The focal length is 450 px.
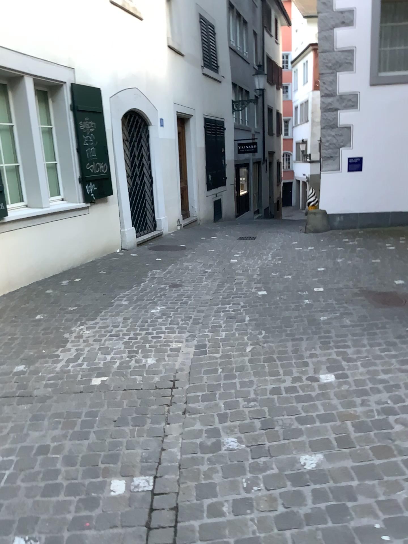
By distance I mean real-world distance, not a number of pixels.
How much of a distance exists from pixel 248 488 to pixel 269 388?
2.89 feet

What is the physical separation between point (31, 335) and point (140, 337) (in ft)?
3.15

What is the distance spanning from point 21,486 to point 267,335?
6.90 ft

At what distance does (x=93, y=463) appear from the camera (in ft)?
7.19

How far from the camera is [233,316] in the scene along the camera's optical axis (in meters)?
4.15

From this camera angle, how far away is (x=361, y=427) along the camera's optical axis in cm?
226

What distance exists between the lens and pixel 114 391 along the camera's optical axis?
9.48 feet

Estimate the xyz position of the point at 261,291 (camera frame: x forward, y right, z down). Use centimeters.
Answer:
(484, 62, 27)

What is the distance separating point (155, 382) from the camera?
9.82 ft

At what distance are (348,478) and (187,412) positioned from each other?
0.99 meters

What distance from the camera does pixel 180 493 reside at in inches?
77.1

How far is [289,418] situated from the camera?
2416 mm

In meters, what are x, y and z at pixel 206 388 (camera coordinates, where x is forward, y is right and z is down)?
(2.86, 0.02, 0.77)

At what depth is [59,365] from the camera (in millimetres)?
3295

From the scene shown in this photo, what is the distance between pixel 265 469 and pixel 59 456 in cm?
101

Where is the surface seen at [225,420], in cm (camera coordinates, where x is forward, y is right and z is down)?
(248, 12, 85)

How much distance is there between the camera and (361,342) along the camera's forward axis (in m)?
3.27

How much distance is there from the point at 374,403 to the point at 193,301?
98.3 inches
